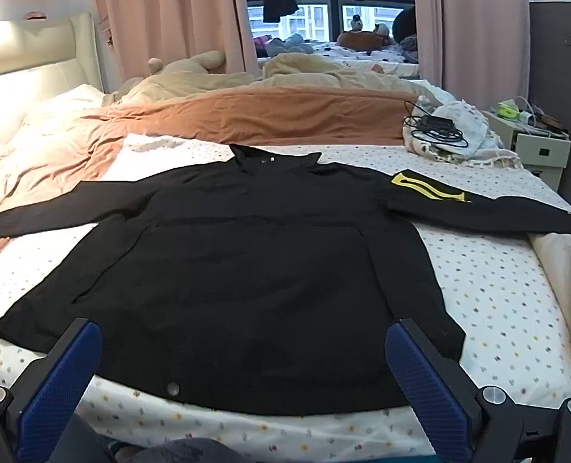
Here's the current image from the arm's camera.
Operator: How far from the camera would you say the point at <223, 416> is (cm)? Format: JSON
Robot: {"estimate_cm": 29.6}
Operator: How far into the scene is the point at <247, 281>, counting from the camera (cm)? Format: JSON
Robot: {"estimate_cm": 44.5}
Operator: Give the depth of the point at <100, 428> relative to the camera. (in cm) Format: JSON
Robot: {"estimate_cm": 30.1}
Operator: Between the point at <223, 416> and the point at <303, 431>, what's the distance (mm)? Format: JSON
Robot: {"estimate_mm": 76}
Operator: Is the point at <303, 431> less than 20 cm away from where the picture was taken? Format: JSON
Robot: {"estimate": false}
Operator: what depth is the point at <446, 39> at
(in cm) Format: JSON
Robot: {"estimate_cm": 164.8}
